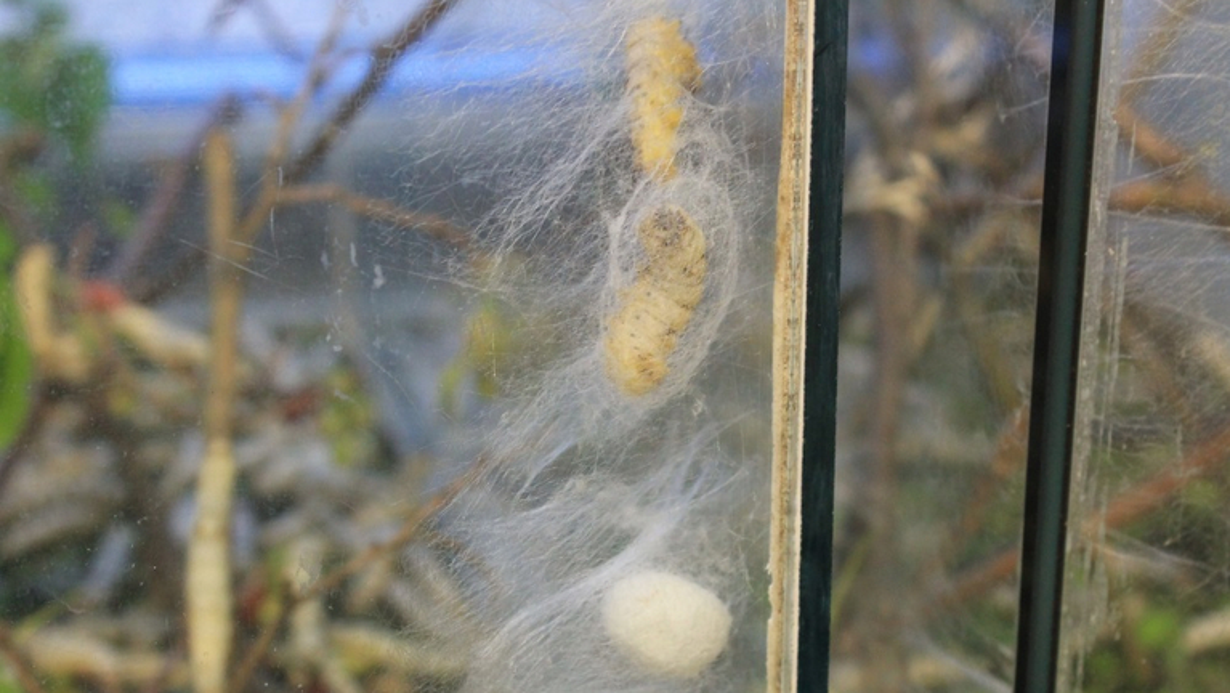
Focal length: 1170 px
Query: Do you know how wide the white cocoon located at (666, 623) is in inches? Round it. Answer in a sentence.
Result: To grasp the white cocoon located at (666, 623), the gripper must open about 1in.
